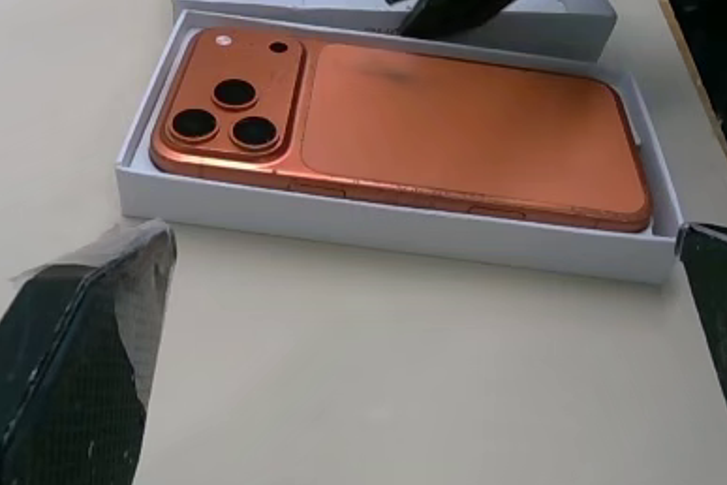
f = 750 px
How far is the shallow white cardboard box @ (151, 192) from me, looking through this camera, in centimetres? 22.1 cm
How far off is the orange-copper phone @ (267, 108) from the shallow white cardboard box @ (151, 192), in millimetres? 48 mm
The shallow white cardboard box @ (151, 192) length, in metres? 0.175 m
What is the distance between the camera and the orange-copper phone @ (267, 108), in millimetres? 243 mm
